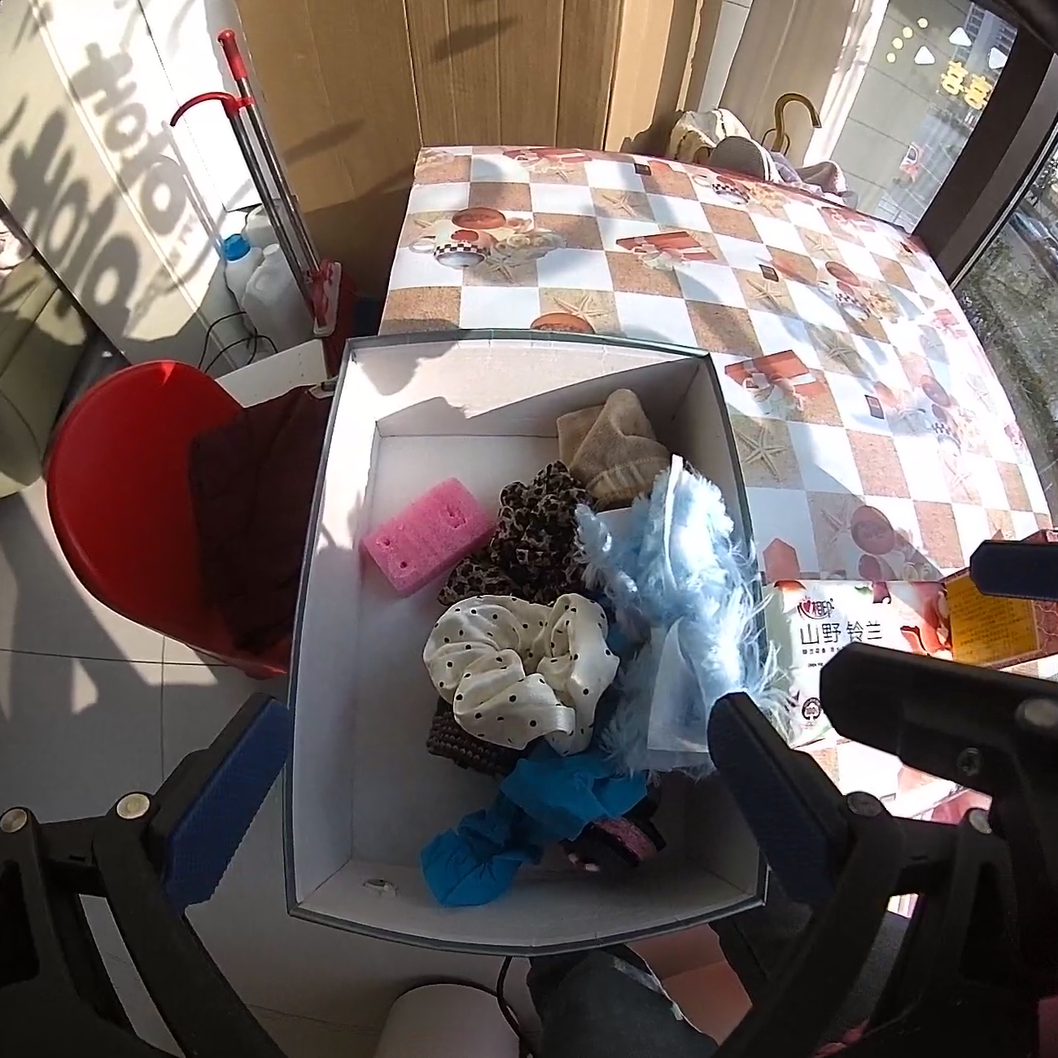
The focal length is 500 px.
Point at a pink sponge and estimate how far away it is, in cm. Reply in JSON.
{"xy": [429, 541], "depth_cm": 29.1}
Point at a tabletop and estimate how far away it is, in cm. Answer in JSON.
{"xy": [673, 220], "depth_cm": 43.0}
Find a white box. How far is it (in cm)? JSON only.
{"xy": [328, 569], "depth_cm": 23.3}
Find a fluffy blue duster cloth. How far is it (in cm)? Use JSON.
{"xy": [673, 601], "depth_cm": 19.7}
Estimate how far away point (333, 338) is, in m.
0.824
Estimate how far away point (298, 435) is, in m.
0.588
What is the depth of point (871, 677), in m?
0.068
